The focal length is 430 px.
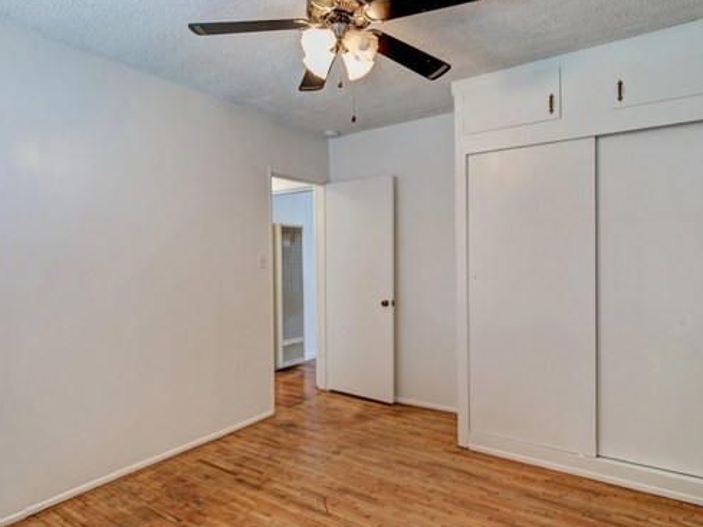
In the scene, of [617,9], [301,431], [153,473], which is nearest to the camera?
[617,9]

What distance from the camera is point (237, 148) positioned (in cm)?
337

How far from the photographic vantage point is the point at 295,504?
228cm

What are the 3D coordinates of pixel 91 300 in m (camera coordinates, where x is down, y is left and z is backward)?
(0.22, 1.50, -2.48)

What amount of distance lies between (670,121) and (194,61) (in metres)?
2.69

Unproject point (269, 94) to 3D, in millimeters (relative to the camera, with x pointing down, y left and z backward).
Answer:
(-1215, 589, -3126)

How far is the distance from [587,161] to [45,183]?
302 centimetres

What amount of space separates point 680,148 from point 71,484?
12.4ft

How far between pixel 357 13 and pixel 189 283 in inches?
80.6

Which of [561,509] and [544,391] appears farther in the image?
[544,391]

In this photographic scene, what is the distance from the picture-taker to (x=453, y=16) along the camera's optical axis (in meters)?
2.18

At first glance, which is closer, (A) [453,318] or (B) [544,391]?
(B) [544,391]

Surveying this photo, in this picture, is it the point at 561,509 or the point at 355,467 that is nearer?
the point at 561,509

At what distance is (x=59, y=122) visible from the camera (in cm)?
237

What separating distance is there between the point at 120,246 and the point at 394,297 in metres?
2.23

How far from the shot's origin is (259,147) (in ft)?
11.6

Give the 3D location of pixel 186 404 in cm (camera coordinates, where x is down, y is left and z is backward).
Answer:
(98, 115, -298)

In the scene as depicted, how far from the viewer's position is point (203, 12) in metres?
2.10

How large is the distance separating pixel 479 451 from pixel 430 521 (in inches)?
35.5

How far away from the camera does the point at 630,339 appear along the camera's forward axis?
2.45m

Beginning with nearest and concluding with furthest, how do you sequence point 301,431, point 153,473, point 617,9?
point 617,9 → point 153,473 → point 301,431

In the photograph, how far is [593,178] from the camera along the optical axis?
2.53m

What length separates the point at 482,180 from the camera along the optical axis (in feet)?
9.48
